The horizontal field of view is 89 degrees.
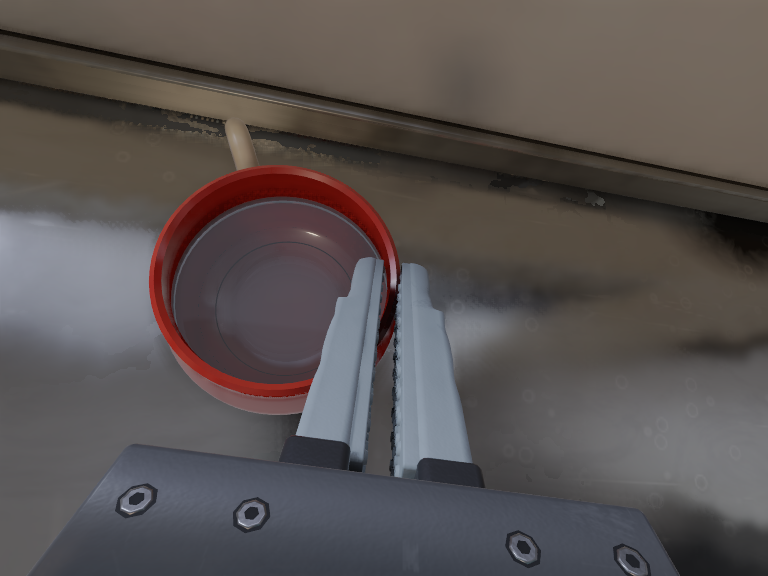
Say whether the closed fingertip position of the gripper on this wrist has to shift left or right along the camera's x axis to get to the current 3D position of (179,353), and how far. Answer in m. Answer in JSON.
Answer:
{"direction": "left", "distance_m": 0.072}

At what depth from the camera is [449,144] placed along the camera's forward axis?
0.270 metres

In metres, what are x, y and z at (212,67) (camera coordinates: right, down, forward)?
(-0.103, -0.132, 0.236)

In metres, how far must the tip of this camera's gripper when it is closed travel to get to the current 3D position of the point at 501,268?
0.132

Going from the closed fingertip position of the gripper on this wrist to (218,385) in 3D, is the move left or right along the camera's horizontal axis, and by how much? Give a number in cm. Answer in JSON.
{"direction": "left", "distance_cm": 6.3}

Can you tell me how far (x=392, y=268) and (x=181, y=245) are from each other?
8.6 centimetres

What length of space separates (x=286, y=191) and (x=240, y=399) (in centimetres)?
9.2

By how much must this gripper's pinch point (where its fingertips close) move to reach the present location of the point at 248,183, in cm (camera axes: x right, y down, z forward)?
(-5.9, -3.9, -0.6)

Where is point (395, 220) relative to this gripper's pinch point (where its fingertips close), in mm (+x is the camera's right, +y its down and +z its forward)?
(5, -42, 100)

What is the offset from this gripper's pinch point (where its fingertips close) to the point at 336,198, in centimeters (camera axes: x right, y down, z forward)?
(-2.3, -3.5, 0.3)

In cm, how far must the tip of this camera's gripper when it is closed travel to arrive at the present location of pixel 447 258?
10.9

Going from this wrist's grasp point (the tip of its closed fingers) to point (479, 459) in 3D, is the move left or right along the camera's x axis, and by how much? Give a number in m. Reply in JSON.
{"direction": "right", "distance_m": 0.054}

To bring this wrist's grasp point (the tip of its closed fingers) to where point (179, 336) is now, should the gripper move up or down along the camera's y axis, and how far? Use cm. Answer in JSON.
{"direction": "down", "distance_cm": 2.1}

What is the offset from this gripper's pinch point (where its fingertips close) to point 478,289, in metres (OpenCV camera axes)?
(0.061, 0.005, 0.098)

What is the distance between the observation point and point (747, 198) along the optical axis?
30.5cm

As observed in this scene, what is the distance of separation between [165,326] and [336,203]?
86 mm

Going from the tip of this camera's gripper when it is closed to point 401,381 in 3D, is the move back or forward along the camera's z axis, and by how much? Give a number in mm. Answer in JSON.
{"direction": "back", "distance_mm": 69}

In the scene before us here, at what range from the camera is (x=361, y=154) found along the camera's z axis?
278 mm

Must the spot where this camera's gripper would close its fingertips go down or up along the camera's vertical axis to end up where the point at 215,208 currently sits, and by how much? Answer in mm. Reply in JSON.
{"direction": "up", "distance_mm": 30}

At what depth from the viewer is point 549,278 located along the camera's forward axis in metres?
0.279
